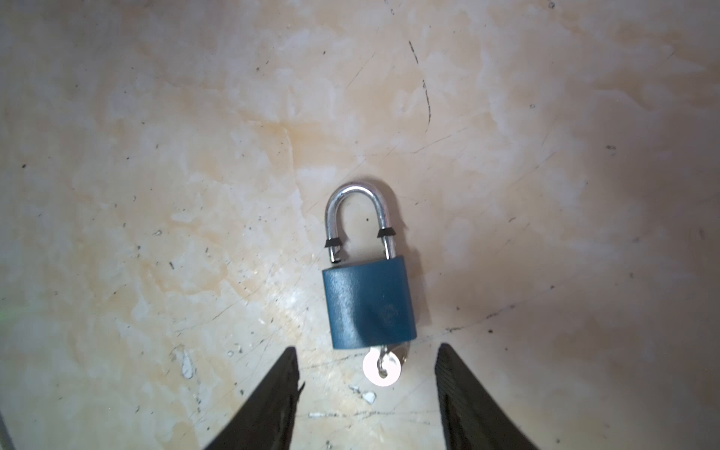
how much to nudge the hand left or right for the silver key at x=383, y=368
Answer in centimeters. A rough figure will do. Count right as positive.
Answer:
1
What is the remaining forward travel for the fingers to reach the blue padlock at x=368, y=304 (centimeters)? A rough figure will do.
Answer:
3
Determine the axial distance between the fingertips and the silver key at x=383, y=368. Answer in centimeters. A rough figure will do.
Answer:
2
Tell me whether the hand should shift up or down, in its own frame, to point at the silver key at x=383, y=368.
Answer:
down
